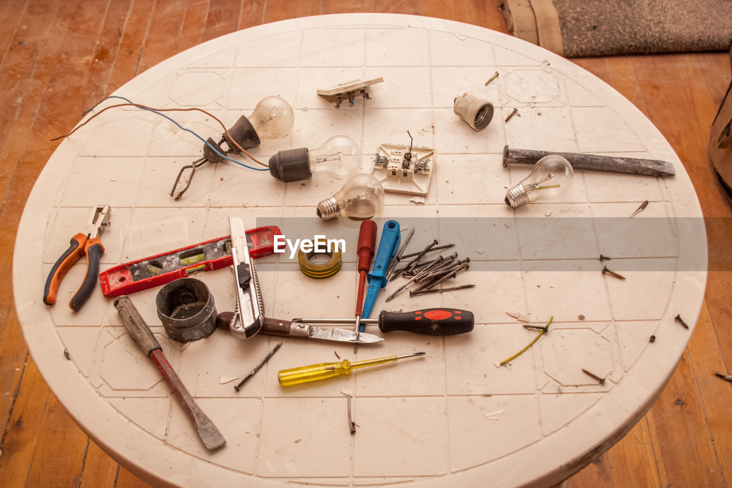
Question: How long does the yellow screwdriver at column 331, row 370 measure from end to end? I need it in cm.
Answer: 16.5

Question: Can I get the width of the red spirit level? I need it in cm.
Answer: 3.3

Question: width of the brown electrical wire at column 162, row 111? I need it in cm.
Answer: 0.3

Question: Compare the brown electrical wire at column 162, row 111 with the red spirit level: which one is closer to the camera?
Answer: red spirit level

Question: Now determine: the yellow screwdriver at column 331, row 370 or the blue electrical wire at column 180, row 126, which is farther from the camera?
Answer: blue electrical wire

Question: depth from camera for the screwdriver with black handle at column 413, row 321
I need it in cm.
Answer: 96.1

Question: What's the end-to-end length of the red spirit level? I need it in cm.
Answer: 22.6

